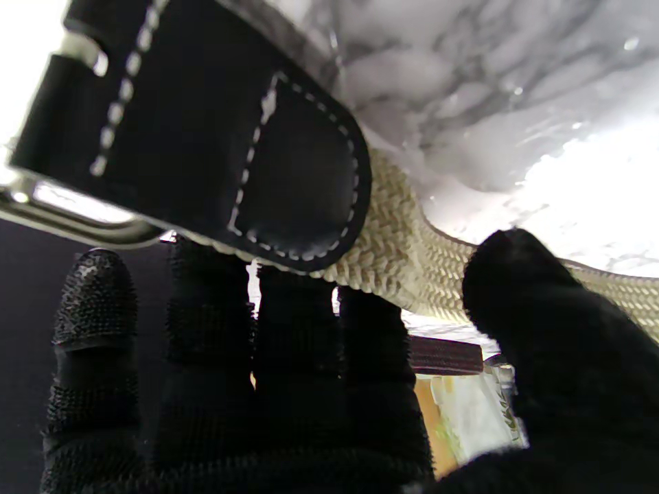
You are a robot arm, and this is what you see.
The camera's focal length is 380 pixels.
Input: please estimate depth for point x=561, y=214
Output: around 133 mm
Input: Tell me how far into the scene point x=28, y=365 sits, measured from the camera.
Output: around 119 mm
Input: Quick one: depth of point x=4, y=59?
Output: around 66 mm
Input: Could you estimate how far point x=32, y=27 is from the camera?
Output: around 60 mm
